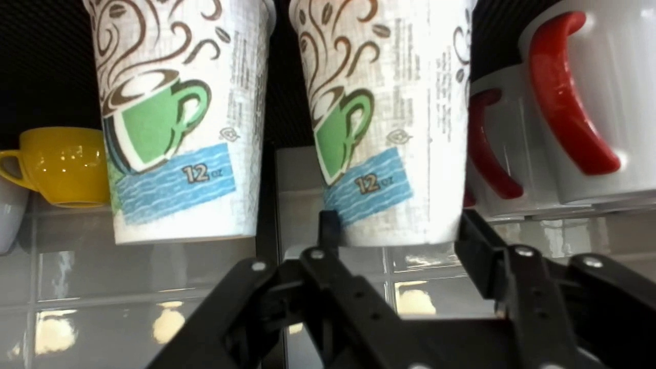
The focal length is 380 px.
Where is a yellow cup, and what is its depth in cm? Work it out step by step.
Pixel: (66, 166)
Endpoints: (55, 126), (55, 205)
Size in pixels = 205 - 126 = 79 px
Actual size ≈ 7.1 cm
Distance from the camera = focal length · actual size / size in pixels = 380 · 7.1 / 79 = 34.2 cm
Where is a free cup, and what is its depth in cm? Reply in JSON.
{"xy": [184, 122], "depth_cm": 14.4}
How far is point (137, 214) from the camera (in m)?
0.144
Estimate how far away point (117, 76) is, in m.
0.147
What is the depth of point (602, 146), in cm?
17.9
